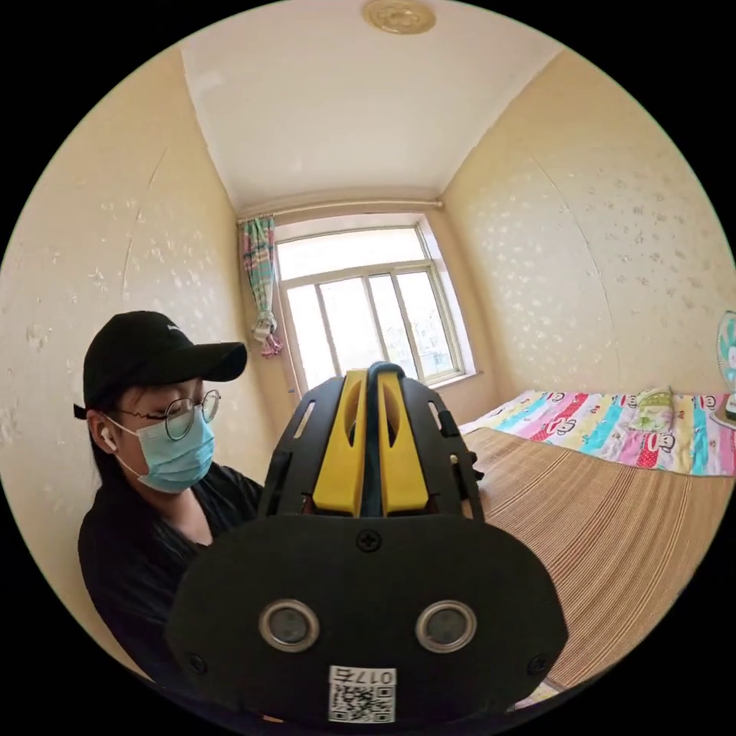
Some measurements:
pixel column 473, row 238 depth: 197.0 cm
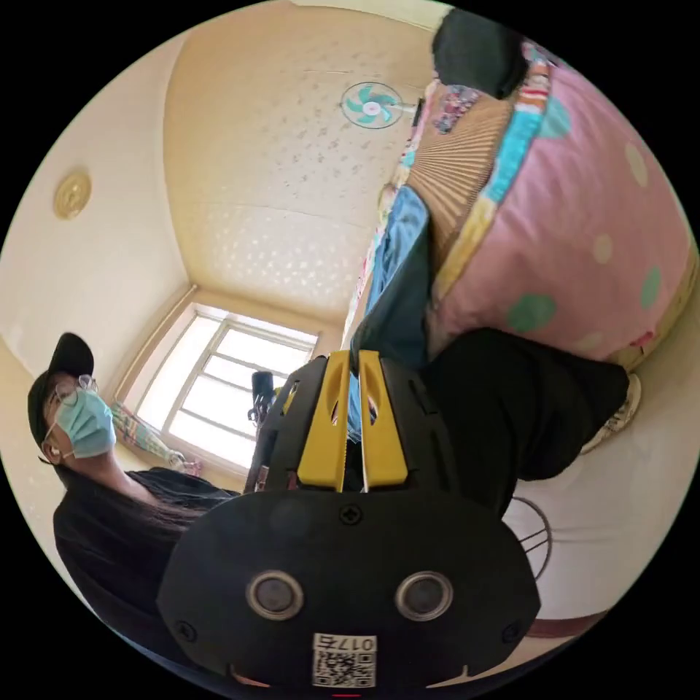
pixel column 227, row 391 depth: 230.2 cm
